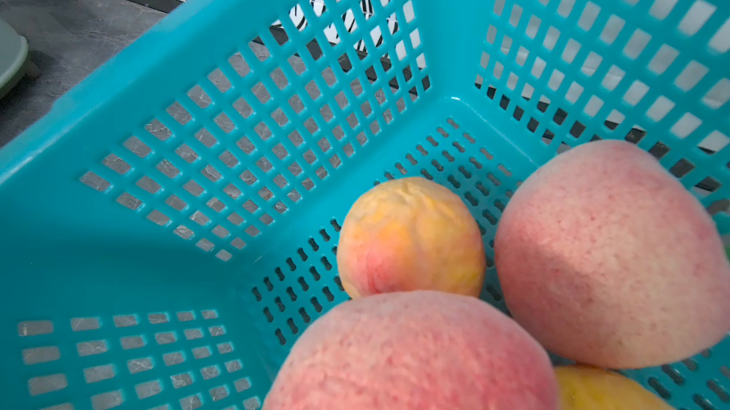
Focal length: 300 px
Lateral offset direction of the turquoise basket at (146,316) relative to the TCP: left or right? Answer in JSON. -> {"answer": "left"}
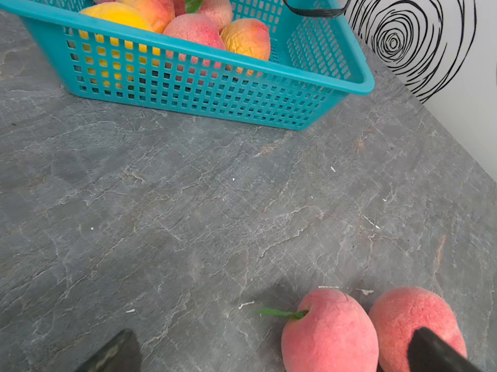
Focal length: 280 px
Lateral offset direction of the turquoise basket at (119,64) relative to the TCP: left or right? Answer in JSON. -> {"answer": "left"}
